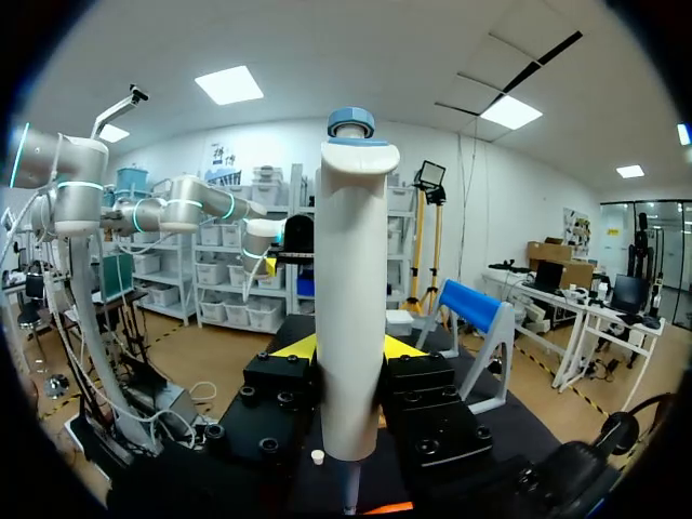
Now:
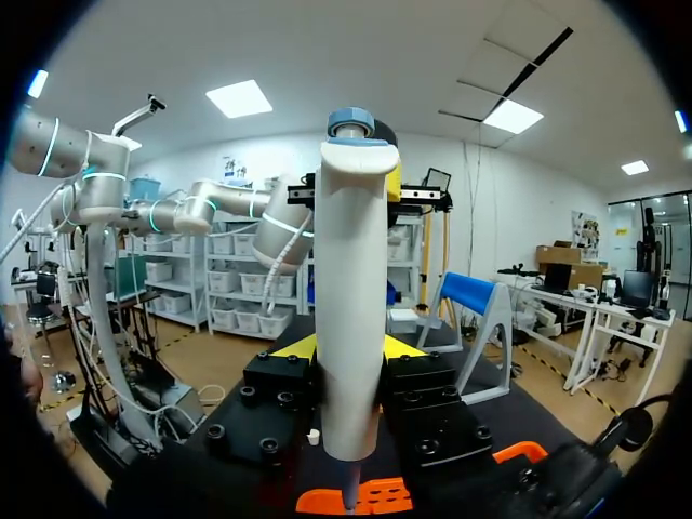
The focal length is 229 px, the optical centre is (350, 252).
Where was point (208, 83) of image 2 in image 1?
[196, 70]
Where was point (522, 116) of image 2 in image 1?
[520, 112]
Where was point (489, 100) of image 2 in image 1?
[488, 94]
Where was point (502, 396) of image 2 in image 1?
[498, 407]
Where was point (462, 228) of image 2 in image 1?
[454, 222]
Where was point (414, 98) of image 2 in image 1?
[411, 89]
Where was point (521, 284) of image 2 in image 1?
[512, 281]
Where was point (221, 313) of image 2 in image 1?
[209, 305]
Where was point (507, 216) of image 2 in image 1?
[500, 211]
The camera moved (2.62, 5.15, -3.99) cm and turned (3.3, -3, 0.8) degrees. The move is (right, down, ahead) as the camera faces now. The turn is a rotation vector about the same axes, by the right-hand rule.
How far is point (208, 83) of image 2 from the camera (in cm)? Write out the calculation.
Same point in image 1: (196, 70)
Lens distortion: too large to triangulate
Depth by eye ≈ 144.5 cm
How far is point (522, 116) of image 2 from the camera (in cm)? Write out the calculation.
Same point in image 1: (520, 112)
Lens distortion: too large to triangulate
Depth by eye ≈ 164.9 cm
